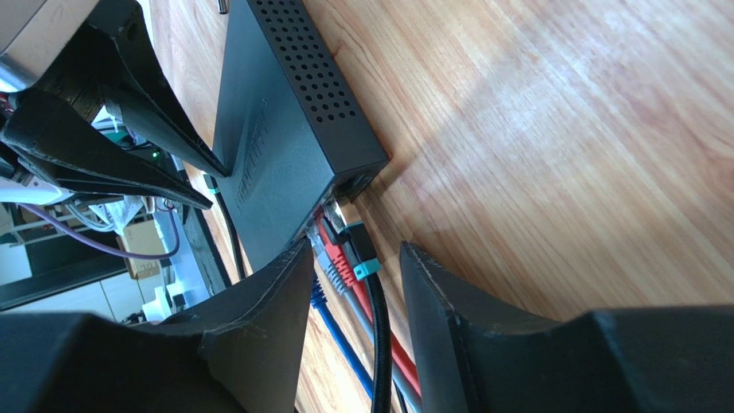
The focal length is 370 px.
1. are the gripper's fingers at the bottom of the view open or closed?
the fingers are open, with a gap between them.
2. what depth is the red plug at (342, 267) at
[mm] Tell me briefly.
161 mm, roughly.
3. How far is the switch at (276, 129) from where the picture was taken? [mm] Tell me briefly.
Maybe 166 mm.
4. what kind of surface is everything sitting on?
it's a light tabletop with a wood grain look.
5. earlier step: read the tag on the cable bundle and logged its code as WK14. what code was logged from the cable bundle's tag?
the code logged was WK14.
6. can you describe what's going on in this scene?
a dark metal box with rows of round vent holes has several colored cables running to one end of it. a black gripper is reaching in from the left beside the box, and the camera's own gripper fingers are near the cables. some clutter and more cables show in the background on the left.
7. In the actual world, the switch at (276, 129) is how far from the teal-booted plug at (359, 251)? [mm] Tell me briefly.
That's roughly 67 mm.
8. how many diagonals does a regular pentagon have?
a regular pentagon has five diagonals.
